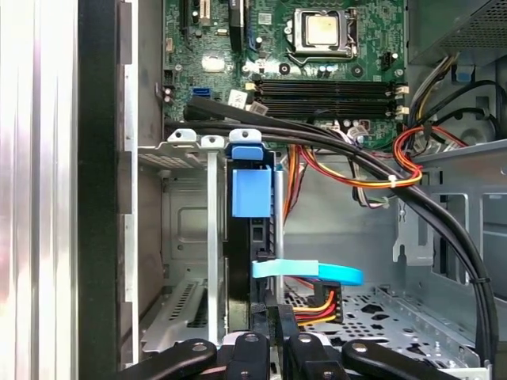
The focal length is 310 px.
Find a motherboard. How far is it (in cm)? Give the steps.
Pixel: (321, 62)
Edge pixels: (164, 74), (404, 74)
Size in pixels = 404 - 164 = 240 px
Real size ≈ 24.1 cm
Depth = focal length × real size / size in pixels = 310 × 24.1 / 240 = 31.1 cm
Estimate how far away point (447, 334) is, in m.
0.212
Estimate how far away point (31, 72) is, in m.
0.317
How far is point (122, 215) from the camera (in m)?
0.156
